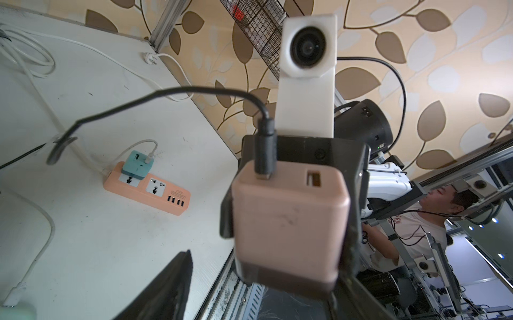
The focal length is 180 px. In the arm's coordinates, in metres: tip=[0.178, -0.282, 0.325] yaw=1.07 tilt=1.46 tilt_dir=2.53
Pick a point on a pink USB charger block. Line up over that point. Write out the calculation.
Pink USB charger block: pixel (289, 221)
Spot straight below the gripper: (255, 260)
Offset right in the picture ≈ -0.021 m, after correcting for the viewing angle (in raw pixels, the point is right of the landing spot)
Offset up in the picture ≈ -0.008 m, after correcting for the viewing angle (in raw pixels, the point is above the landing spot)
Picture right, in the arm's axes = (cos(yaw), sin(yaw)) = (cos(1.07), sin(1.07)) = (0.480, 0.877)
Picture up, in the arm's axes = (-sin(yaw), cos(yaw)) = (-0.877, 0.480)
Move = offset right × picture right + offset up × picture up = -0.021 × (0.480, 0.877) + (-0.008) × (-0.877, 0.480) = (-0.003, -0.022) m
Target = tip + move = (0.178, -0.282) + (-0.003, -0.022) = (0.175, -0.304) m
Distance to move = √((-0.003)² + (-0.022)²) = 0.022 m
Lined up before the move (within 0.02 m)? 0.022 ≥ 0.02, so no
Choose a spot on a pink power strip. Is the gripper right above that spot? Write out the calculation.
Pink power strip: pixel (147, 191)
Spot straight below the gripper: (255, 260)
Offset right in the picture ≈ -0.039 m
Offset up in the picture ≈ 0.208 m
Picture right, in the arm's axes = (cos(yaw), sin(yaw)) = (cos(1.07), sin(1.07)) = (0.480, 0.877)
Picture up, in the arm's axes = (-sin(yaw), cos(yaw)) = (-0.877, 0.480)
Move = offset right × picture right + offset up × picture up = -0.039 × (0.480, 0.877) + 0.208 × (-0.877, 0.480) = (-0.201, 0.066) m
Target = tip + move = (0.178, -0.282) + (-0.201, 0.066) = (-0.023, -0.216) m
Distance to move = √((-0.201)² + 0.066²) = 0.212 m
Lined up (within 0.02 m)? 0.212 ≥ 0.02, so no
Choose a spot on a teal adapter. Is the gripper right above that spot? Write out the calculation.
Teal adapter: pixel (138, 166)
Spot straight below the gripper: (255, 260)
Offset right in the picture ≈ -0.079 m
Offset up in the picture ≈ 0.215 m
Picture right, in the arm's axes = (cos(yaw), sin(yaw)) = (cos(1.07), sin(1.07)) = (0.480, 0.877)
Picture up, in the arm's axes = (-sin(yaw), cos(yaw)) = (-0.877, 0.480)
Move = offset right × picture right + offset up × picture up = -0.079 × (0.480, 0.877) + 0.215 × (-0.877, 0.480) = (-0.226, 0.034) m
Target = tip + move = (0.178, -0.282) + (-0.226, 0.034) = (-0.048, -0.248) m
Distance to move = √((-0.226)² + 0.034²) = 0.229 m
Lined up (within 0.02 m)? 0.229 ≥ 0.02, so no
